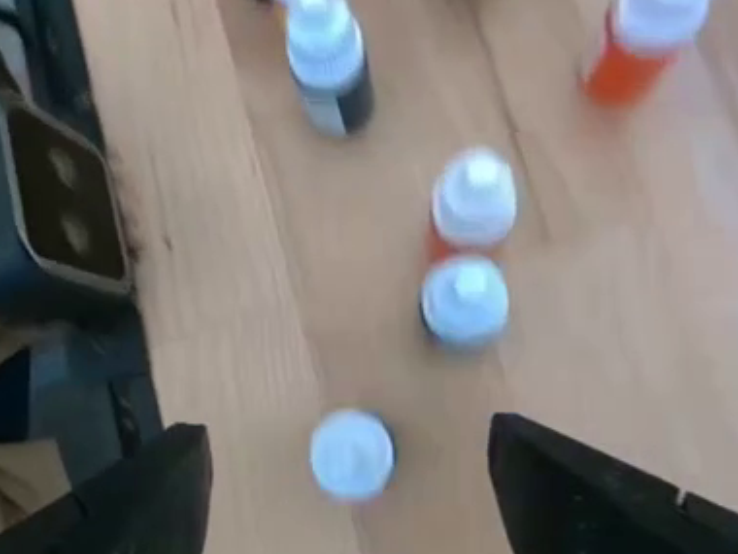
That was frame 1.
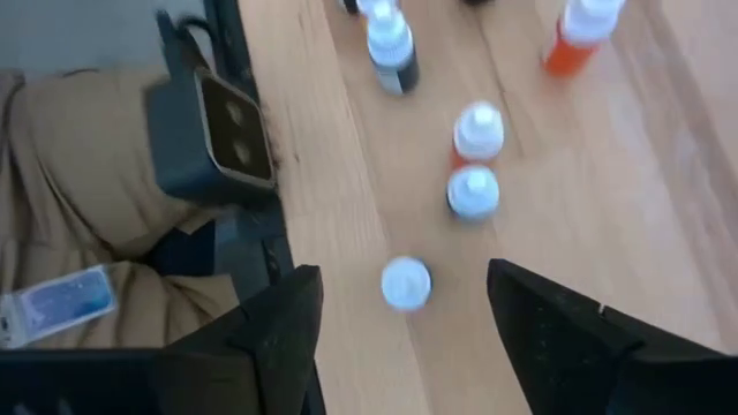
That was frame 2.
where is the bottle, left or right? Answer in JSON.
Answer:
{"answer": "right"}
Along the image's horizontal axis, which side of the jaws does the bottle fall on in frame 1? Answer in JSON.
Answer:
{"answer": "right"}
